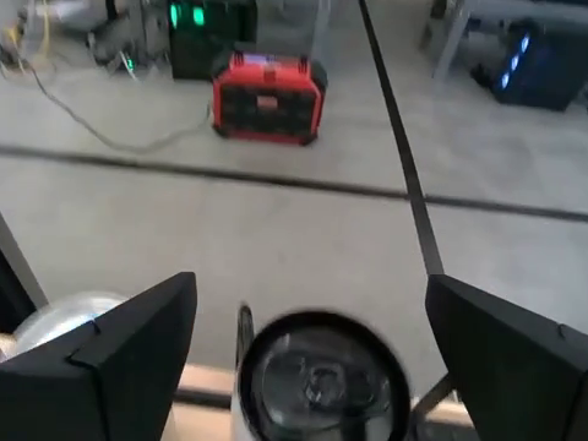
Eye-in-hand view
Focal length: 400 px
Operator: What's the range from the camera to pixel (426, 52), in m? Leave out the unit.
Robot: 3.086
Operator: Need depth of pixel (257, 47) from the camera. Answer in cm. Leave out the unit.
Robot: 222.0
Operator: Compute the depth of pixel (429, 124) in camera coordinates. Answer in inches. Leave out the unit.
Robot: 90.0
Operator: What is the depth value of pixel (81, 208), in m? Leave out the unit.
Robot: 1.530
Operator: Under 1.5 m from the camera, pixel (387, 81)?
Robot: no
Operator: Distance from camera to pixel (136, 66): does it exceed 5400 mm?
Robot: no
